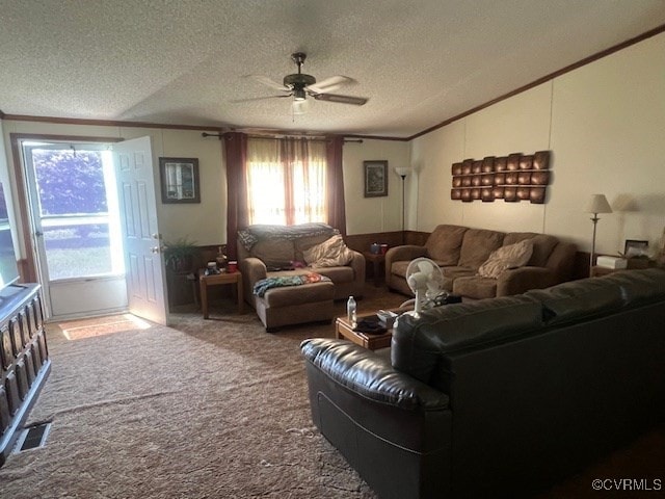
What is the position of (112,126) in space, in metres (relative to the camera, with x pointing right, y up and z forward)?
(-2.50, 1.40, 4.39)

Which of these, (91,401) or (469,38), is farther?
(469,38)

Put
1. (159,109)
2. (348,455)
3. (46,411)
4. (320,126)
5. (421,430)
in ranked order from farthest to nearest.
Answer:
1. (320,126)
2. (159,109)
3. (46,411)
4. (348,455)
5. (421,430)

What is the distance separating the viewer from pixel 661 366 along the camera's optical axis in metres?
2.06

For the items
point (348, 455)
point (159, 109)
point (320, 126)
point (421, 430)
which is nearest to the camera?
point (421, 430)

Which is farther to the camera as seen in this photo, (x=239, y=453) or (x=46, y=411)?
(x=46, y=411)

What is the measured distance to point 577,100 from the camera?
3.92 meters

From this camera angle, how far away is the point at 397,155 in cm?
616

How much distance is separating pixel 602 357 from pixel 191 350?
304 cm

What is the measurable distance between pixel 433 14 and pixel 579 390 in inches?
101

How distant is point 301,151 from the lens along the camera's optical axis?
5410 millimetres

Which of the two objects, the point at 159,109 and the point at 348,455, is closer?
the point at 348,455

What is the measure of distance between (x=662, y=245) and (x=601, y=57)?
1882mm

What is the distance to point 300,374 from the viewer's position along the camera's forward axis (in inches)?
117

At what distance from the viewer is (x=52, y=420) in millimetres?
2441

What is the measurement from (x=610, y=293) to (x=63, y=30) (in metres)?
3.48

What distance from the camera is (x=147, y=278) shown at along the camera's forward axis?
424 centimetres

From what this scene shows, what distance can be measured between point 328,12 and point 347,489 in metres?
2.83

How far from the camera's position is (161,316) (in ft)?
13.6

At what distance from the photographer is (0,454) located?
203cm

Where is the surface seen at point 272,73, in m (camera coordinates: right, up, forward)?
(-0.53, 1.56, 3.43)

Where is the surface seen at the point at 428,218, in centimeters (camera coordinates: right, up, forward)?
(149, 47, 598)

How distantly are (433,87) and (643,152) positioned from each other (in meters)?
2.03
